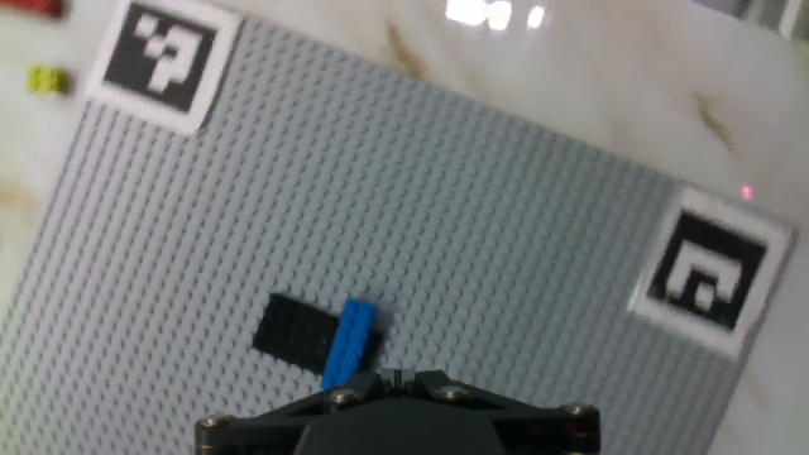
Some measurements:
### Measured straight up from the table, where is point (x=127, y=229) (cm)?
0.0 centimetres

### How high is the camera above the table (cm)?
30.8 centimetres

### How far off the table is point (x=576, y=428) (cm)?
18.1 centimetres

